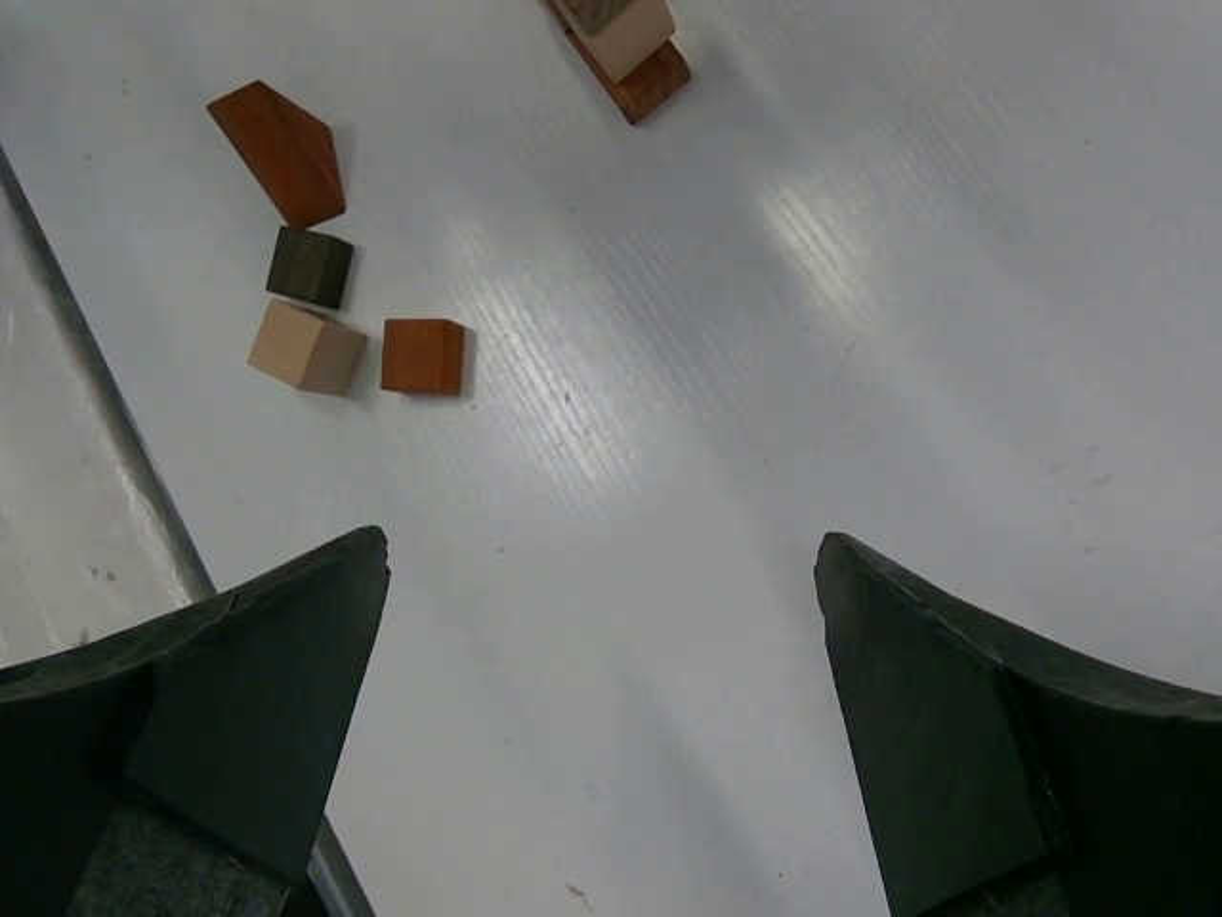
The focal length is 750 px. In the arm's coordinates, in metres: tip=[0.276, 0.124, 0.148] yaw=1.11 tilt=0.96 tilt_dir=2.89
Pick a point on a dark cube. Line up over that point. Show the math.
Dark cube: pixel (312, 262)
Going straight down, the gripper lands at: (722, 521)
Gap right in the image ≈ -0.174 m
Gap up in the image ≈ 0.110 m
Image right, in the arm's axes = (cos(yaw), sin(yaw)) = (cos(1.11), sin(1.11)) = (0.445, 0.896)
Image up, in the arm's axes = (-sin(yaw), cos(yaw)) = (-0.896, 0.445)
Move = gap right * image right + gap up * image up = -0.174 * (0.445, 0.896) + 0.110 * (-0.896, 0.445) = (-0.176, -0.107) m
Goal = tip + move = (0.276, 0.124) + (-0.176, -0.107) = (0.100, 0.017) m
Length of the move = sqrt((-0.176)^2 + (-0.107)^2) = 0.206 m
Already lined up (within 0.02 m)? 0.206 >= 0.02, so no
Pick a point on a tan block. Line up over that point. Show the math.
Tan block: pixel (302, 348)
Going straight down, the gripper lands at: (722, 521)
Gap right in the image ≈ -0.165 m
Gap up in the image ≈ 0.069 m
Image right, in the arm's axes = (cos(yaw), sin(yaw)) = (cos(1.11), sin(1.11)) = (0.445, 0.896)
Image up, in the arm's axes = (-sin(yaw), cos(yaw)) = (-0.896, 0.445)
Move = gap right * image right + gap up * image up = -0.165 * (0.445, 0.896) + 0.069 * (-0.896, 0.445) = (-0.135, -0.117) m
Goal = tip + move = (0.276, 0.124) + (-0.135, -0.117) = (0.141, 0.007) m
Length of the move = sqrt((-0.135)^2 + (-0.117)^2) = 0.179 m
Already lined up (within 0.02 m)? 0.179 >= 0.02, so no
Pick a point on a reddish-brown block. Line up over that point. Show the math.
Reddish-brown block: pixel (422, 348)
Going straight down, the gripper lands at: (722, 521)
Gap right in the image ≈ -0.118 m
Gap up in the image ≈ 0.070 m
Image right, in the arm's axes = (cos(yaw), sin(yaw)) = (cos(1.11), sin(1.11)) = (0.445, 0.896)
Image up, in the arm's axes = (-sin(yaw), cos(yaw)) = (-0.896, 0.445)
Move = gap right * image right + gap up * image up = -0.118 * (0.445, 0.896) + 0.070 * (-0.896, 0.445) = (-0.115, -0.075) m
Goal = tip + move = (0.276, 0.124) + (-0.115, -0.075) = (0.161, 0.049) m
Length of the move = sqrt((-0.115)^2 + (-0.075)^2) = 0.137 m
Already lined up (within 0.02 m)? 0.137 >= 0.02, so no
